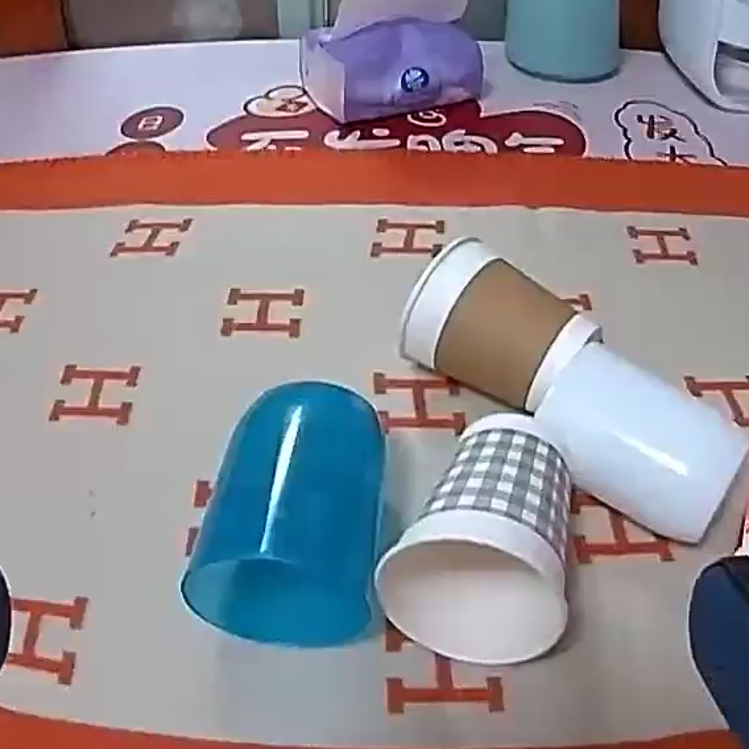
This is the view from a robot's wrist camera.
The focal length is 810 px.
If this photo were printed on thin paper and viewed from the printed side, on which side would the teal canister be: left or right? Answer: right
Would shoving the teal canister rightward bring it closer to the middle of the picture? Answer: no
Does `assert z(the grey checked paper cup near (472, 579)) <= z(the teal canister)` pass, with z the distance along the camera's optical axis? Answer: yes
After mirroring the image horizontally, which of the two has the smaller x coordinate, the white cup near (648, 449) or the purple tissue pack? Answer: the white cup
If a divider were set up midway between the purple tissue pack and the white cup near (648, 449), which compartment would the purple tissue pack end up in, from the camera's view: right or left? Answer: left
